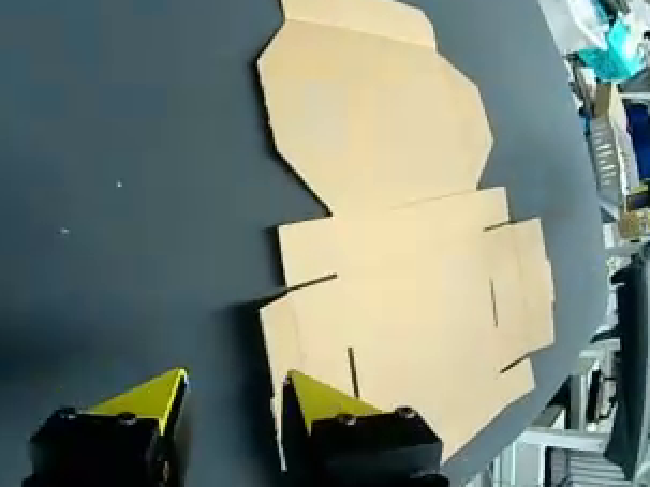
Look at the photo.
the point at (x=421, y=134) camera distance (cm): 36.2
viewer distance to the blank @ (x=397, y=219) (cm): 32.9
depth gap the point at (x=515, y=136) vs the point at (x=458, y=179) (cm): 10.2
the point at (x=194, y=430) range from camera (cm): 21.5
